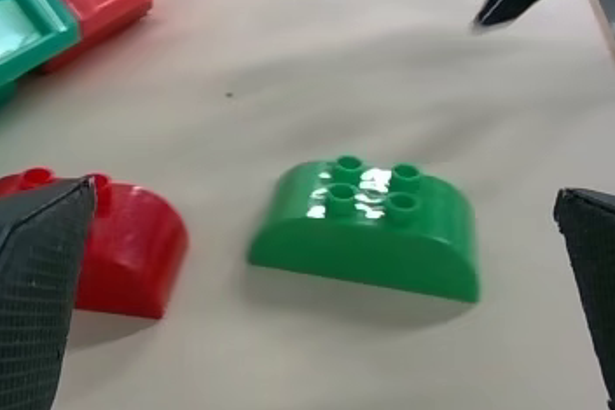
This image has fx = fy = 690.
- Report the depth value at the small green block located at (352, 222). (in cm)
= 18.0
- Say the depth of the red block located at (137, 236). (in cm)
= 17.5
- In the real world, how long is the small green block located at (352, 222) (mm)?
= 56
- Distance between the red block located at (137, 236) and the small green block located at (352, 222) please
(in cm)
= 5.5
